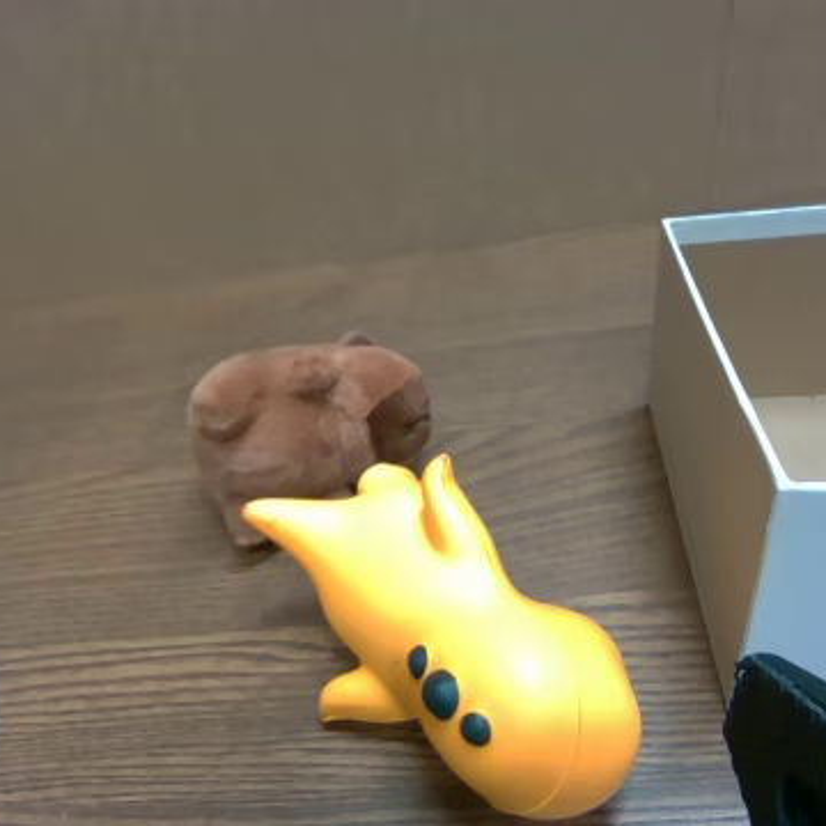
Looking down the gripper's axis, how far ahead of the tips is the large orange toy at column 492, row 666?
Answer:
3.2 inches
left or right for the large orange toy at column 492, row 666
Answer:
right
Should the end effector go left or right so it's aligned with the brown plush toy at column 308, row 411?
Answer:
left
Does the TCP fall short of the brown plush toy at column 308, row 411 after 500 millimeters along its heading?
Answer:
no
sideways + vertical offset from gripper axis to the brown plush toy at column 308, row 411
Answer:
left by 1.0 inches, down by 2.8 inches
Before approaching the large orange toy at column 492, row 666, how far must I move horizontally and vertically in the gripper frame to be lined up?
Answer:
right by 1.3 inches, down by 3.1 inches
